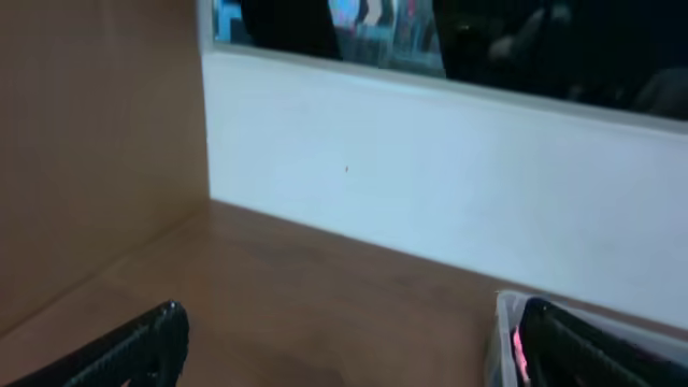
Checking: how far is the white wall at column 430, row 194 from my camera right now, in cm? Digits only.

72.3

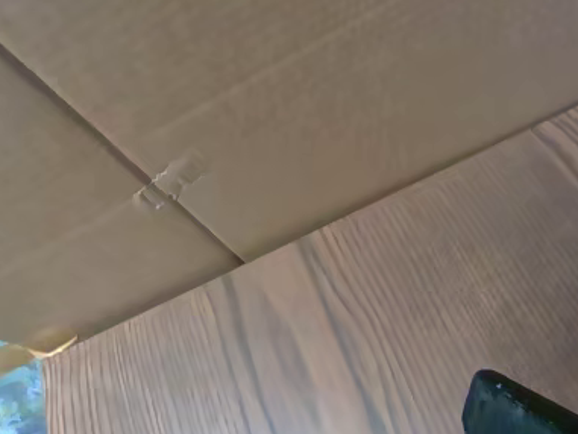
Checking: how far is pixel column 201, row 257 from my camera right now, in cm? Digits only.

37.6

